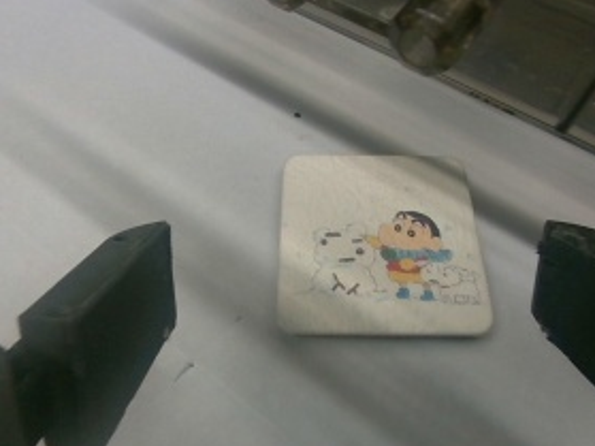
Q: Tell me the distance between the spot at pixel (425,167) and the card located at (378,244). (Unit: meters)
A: 0.03 m
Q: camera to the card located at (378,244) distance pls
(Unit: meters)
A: 0.13 m
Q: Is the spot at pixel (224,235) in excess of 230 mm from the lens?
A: Nope
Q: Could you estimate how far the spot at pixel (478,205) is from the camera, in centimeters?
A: 14 cm
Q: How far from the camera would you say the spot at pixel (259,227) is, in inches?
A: 6 in
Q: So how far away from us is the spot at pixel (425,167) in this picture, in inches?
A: 6 in
